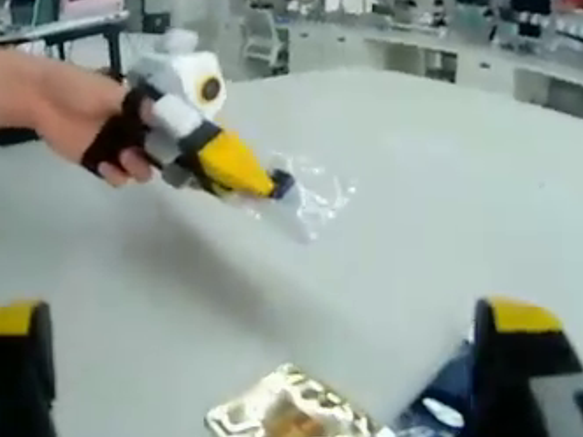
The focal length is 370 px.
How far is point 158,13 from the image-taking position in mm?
4132

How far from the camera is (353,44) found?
2.62 meters

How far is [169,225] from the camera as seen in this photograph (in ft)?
1.06

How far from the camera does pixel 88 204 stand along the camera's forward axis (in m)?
0.34

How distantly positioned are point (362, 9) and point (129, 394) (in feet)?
17.43

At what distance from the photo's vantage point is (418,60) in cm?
281.2

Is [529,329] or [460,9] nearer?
[529,329]

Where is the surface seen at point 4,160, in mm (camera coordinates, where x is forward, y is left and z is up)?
(409, 411, 64)

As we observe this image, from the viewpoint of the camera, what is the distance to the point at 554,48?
3.49m

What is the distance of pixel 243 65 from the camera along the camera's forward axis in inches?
141.49

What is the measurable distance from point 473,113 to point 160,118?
68.2cm

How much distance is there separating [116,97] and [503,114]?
0.77 m

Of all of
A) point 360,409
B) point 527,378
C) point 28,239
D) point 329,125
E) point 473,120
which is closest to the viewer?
point 527,378

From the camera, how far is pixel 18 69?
8.86 inches

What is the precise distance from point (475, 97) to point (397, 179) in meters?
0.60

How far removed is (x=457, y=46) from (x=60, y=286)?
2491 mm

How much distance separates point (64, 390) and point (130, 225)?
0.18 metres

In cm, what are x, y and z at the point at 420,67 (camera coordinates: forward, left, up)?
(283.9, -113.7, 124.4)

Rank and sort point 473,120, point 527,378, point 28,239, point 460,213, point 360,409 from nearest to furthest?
point 527,378 < point 360,409 < point 28,239 < point 460,213 < point 473,120

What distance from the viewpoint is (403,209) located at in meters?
0.36

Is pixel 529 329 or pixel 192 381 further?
pixel 192 381

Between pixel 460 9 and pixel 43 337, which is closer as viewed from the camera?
pixel 43 337

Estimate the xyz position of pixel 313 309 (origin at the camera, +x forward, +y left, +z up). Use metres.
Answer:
(0.248, -0.015, -0.063)
